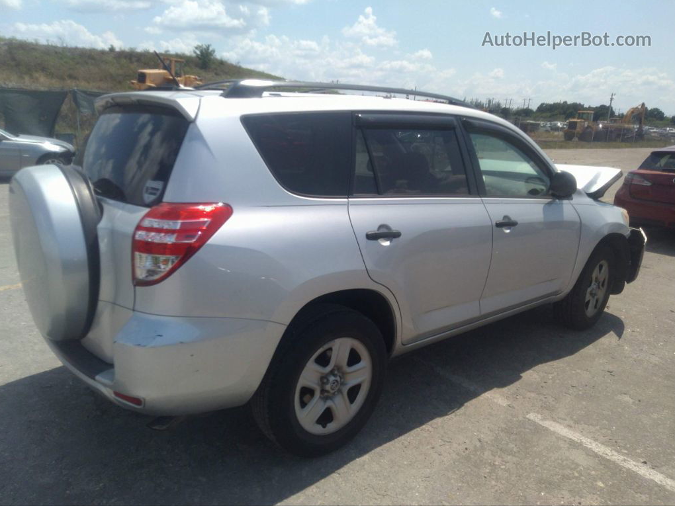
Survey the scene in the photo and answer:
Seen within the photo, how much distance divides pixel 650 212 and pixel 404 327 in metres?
6.99

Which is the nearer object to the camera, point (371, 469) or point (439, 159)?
point (371, 469)

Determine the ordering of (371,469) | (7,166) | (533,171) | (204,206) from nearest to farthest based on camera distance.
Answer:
(204,206) < (371,469) < (533,171) < (7,166)

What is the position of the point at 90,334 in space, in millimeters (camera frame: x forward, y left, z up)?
(2770, 1175, -387)

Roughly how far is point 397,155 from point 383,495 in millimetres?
1850

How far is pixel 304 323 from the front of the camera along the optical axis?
2.83 metres

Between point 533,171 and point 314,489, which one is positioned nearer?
point 314,489

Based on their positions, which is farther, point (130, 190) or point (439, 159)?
point (439, 159)

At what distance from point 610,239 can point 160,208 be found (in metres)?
4.00

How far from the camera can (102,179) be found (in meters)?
2.93

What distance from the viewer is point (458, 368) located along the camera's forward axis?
427 cm

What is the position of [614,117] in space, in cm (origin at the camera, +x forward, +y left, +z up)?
(6373, -3019, 1479)

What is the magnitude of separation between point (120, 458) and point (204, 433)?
1.51 feet

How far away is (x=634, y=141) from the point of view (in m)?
48.7

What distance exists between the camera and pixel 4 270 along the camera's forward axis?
5.98m

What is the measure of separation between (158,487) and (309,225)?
145cm

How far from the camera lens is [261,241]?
2570 mm

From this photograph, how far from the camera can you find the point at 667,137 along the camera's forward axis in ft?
187

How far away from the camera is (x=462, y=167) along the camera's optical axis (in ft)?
12.4

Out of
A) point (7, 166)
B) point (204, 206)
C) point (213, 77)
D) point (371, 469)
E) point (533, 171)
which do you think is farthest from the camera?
point (213, 77)

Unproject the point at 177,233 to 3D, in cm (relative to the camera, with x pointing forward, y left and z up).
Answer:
(240, 66, 8)

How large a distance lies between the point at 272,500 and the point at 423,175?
2005 millimetres

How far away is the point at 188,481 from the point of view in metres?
2.85
